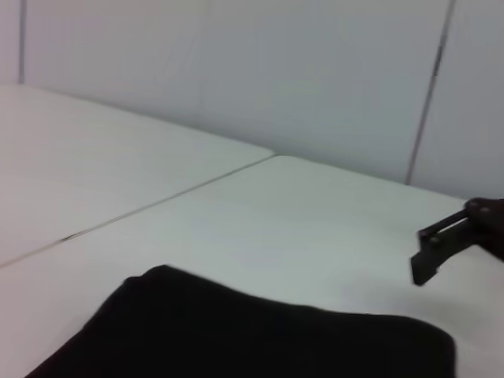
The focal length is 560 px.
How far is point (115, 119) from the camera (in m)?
0.920
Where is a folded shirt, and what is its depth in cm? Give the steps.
Pixel: (244, 352)
Edge pixels: (75, 334), (448, 334)
Size in pixels = 448 − 75 = 373 px
True size ≈ 25.4 cm
Depth = focal length × true size ÷ size in pixels = 560 × 25.4 ÷ 373 = 38.1 cm
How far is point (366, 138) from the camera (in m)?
0.836
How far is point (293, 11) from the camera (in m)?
0.839
